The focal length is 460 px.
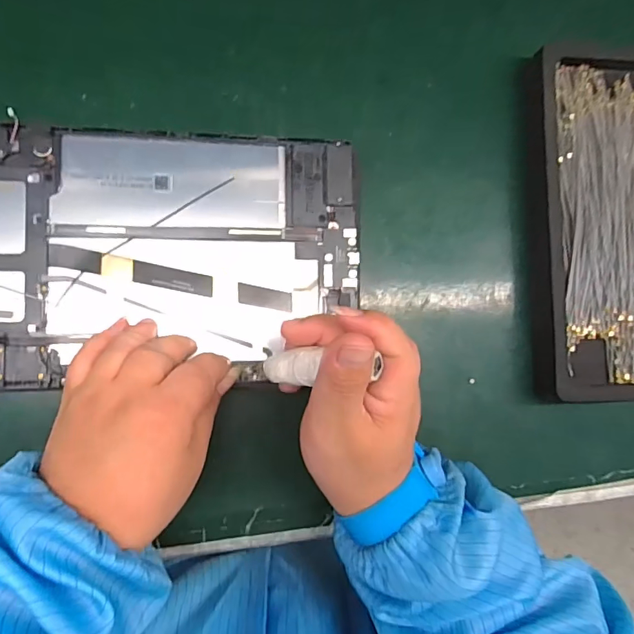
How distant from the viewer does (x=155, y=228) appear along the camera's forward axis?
26.8 centimetres

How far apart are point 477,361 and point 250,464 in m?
0.173

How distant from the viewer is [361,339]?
19.5 cm

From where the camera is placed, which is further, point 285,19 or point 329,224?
point 285,19

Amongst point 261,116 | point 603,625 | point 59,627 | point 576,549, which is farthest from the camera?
point 576,549

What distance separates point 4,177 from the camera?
0.826ft

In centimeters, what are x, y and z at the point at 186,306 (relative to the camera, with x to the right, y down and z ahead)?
(-7.9, -0.5, 26.8)

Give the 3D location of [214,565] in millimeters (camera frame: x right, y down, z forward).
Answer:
(-64, 154, 273)

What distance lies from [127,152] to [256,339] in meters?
0.135

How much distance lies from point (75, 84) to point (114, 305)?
14.8 centimetres

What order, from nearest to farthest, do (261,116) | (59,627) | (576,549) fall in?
(59,627)
(261,116)
(576,549)

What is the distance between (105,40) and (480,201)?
0.277m

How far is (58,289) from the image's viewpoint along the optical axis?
25.4 cm

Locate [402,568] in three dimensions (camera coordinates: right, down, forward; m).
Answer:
(0.041, 0.123, 0.223)

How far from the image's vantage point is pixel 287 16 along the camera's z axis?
32.4 centimetres

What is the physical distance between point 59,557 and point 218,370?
0.108 metres

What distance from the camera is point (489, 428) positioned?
33.2 centimetres

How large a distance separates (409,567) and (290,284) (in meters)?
0.165

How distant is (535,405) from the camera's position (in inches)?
13.47

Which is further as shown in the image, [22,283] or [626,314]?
[626,314]

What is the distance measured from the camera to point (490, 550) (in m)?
0.229

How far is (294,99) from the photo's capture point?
0.319m

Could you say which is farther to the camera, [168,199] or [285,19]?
[285,19]
